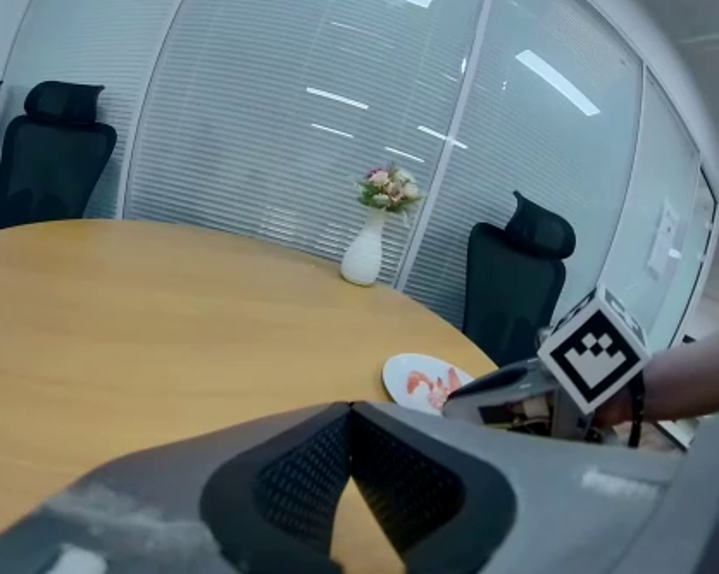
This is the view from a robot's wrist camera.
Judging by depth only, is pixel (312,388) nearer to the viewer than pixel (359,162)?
yes
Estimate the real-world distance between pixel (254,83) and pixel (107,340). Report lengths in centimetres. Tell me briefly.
The direct distance between pixel (254,83) and pixel (107,340) works out to 85.6 centimetres.
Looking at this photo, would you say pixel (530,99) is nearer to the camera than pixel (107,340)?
no
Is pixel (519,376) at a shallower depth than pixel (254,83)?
yes
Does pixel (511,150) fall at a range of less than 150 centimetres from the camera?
yes
